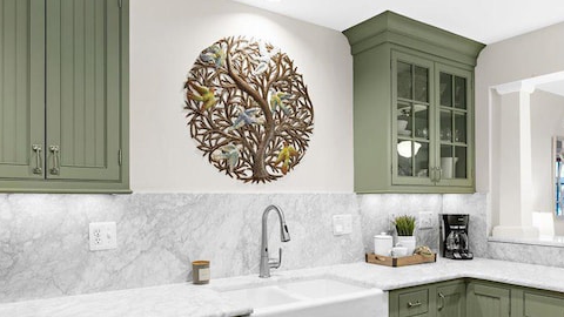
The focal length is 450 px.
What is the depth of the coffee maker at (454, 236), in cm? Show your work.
Edge pixels: (456, 213), (456, 259)
Physical span ≈ 33.3 cm
Apparent span = 259 - 213 = 46 px
Distance from the camera = focal length · physical span / apparent span = 450 · 33.3 / 46 = 325.8 cm
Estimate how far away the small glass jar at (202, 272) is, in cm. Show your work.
Edge pixels: (200, 260), (200, 284)
Physical span ≈ 12.9 cm
Apparent span = 284 - 260 = 24 px
Distance from the camera = focal length · physical span / apparent span = 450 · 12.9 / 24 = 241.9 cm
